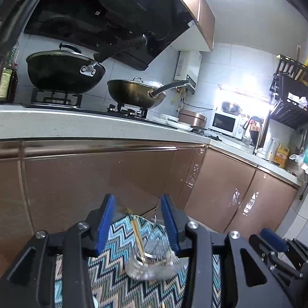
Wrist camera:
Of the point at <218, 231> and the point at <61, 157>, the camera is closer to the point at <61, 157>.
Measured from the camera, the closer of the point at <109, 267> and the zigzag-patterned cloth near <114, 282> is the zigzag-patterned cloth near <114, 282>.
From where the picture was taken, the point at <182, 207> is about 118.5 centimeters away.
